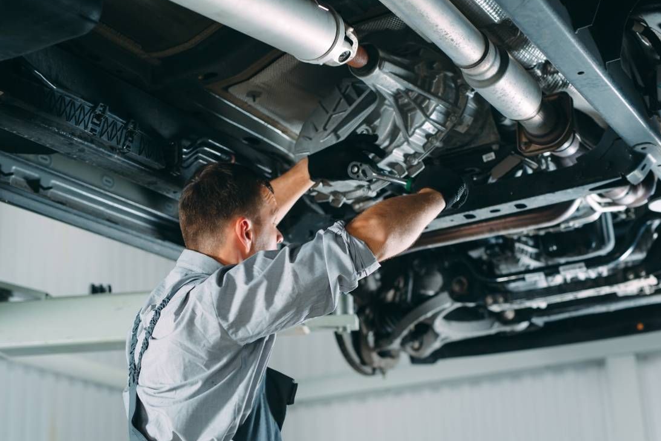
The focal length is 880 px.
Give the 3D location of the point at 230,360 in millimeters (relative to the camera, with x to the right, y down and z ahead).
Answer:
(-250, 350, 2202)

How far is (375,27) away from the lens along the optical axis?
9.23 ft

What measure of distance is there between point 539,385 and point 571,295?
291 cm

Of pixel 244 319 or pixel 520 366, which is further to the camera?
pixel 520 366

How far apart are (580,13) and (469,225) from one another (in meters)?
1.44

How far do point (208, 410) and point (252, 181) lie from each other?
26.5 inches

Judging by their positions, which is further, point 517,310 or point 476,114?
point 517,310

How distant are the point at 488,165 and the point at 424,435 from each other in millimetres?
4821

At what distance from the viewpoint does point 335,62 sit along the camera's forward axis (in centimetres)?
242

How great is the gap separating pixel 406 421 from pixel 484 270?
3.72 m

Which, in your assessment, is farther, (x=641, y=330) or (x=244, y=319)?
(x=641, y=330)

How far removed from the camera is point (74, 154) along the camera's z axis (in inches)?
110

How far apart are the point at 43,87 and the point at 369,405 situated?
19.5 feet

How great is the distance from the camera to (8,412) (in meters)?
6.15

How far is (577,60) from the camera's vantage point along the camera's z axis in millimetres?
2387

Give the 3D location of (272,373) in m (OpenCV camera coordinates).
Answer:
(-0.16, 0.43, 2.50)

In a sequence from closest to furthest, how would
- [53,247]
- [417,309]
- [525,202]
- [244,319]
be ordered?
1. [244,319]
2. [525,202]
3. [417,309]
4. [53,247]

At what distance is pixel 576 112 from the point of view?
3294mm

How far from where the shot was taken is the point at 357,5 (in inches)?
104

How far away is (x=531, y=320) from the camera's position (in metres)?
4.95

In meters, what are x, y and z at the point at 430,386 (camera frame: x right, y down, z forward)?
(0.88, 1.47, 7.75)

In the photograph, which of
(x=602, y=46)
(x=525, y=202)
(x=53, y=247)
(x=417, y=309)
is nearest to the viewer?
(x=602, y=46)

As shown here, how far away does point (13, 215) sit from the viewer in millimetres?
6243
